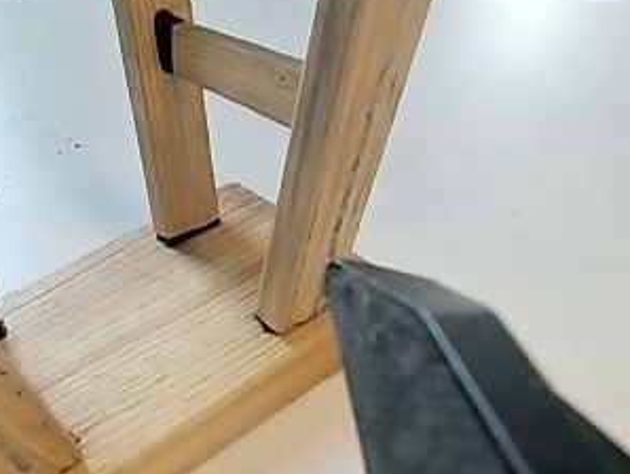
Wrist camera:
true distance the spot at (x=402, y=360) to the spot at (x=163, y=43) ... 208 mm
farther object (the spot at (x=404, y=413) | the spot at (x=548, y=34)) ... the spot at (x=548, y=34)
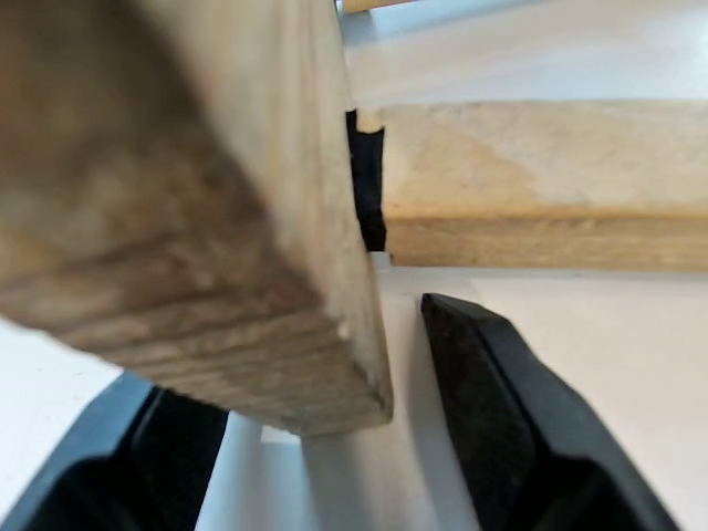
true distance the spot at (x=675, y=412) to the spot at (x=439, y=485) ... 59 mm
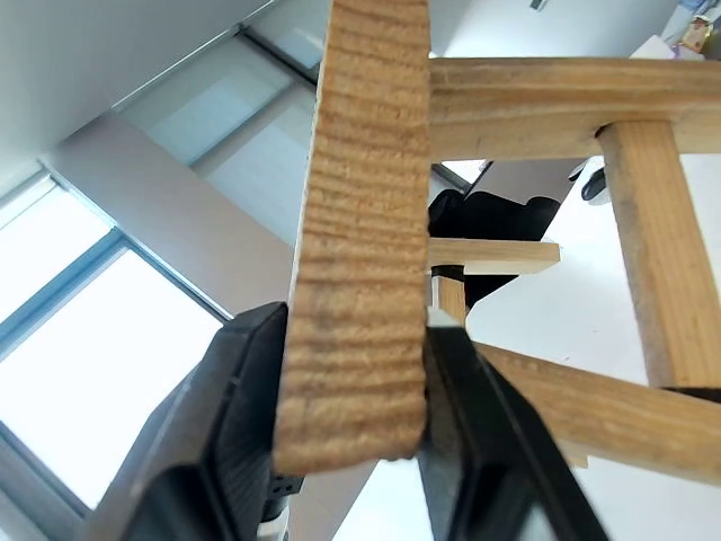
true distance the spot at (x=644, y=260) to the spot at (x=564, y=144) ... 56 mm
